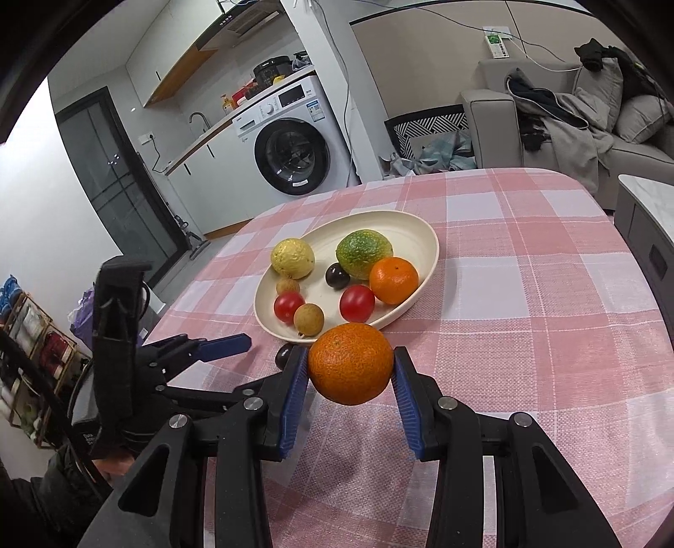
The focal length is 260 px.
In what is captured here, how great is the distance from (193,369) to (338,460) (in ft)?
0.700

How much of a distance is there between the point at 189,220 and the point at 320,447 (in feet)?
8.480

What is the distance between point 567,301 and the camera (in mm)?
152

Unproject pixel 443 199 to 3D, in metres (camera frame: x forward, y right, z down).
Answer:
(0.331, 0.132, -0.131)

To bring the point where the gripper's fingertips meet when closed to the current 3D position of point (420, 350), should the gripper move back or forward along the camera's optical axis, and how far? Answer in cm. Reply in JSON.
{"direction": "forward", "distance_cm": 5.1}

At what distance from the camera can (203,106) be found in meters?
1.617

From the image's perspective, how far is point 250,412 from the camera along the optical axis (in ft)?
0.237

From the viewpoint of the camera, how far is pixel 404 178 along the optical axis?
17.02 inches

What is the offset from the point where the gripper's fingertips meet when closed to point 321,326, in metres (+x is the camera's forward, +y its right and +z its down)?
(0.087, -0.025, -0.007)

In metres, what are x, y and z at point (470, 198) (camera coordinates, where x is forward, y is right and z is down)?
(0.310, 0.166, -0.128)

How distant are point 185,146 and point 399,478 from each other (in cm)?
282.0

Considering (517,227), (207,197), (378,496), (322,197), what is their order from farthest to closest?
(207,197), (322,197), (517,227), (378,496)

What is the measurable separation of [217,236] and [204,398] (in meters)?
2.425

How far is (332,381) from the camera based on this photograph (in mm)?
102

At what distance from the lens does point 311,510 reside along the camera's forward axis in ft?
0.385

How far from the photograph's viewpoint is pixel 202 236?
2.226 m

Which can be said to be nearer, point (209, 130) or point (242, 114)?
point (242, 114)

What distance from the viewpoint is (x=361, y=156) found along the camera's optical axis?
3.999 ft

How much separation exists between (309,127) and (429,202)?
108.2 centimetres

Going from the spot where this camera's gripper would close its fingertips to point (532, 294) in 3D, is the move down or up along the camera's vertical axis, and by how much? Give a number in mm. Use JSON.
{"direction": "up", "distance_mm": 34}

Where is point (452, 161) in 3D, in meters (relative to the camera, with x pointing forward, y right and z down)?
(1.316, 0.614, -0.778)

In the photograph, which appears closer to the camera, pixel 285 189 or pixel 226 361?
pixel 226 361

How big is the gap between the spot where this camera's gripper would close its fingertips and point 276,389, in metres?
0.050

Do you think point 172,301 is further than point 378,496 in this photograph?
Yes

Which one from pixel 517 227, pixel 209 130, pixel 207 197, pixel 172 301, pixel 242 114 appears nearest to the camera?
pixel 517 227

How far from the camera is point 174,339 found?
19.4 centimetres

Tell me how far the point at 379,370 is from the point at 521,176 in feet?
1.295
